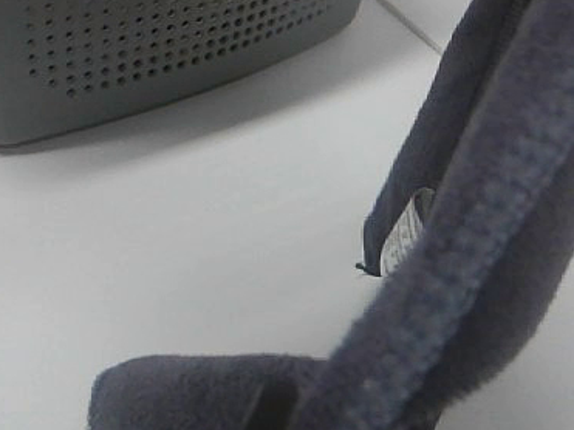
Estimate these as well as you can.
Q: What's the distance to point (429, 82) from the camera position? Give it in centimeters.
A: 51.5 centimeters
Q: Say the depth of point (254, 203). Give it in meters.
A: 0.422 meters
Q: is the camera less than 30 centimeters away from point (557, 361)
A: no
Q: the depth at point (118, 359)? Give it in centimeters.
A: 35.1 centimeters
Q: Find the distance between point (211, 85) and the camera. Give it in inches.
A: 18.1 inches
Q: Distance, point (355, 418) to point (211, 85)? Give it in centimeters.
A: 38.6 centimeters
